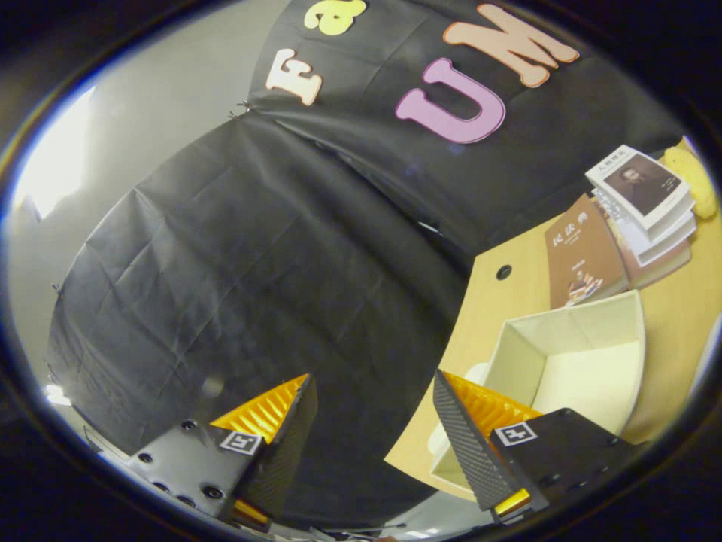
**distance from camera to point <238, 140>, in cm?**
87.5cm

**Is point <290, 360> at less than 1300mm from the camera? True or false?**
true

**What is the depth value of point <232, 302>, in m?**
0.678m

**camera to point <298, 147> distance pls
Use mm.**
899mm

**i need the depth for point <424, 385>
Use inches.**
28.9in

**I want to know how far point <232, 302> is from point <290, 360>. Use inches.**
10.6in

